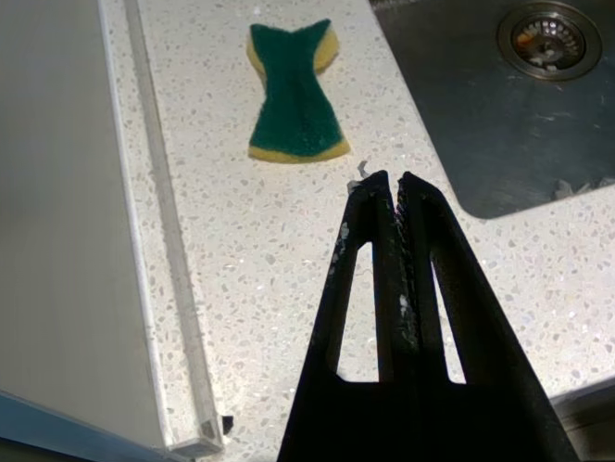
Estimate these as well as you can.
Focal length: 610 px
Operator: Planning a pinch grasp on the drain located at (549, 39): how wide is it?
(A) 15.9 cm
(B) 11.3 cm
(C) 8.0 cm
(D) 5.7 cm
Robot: (B)
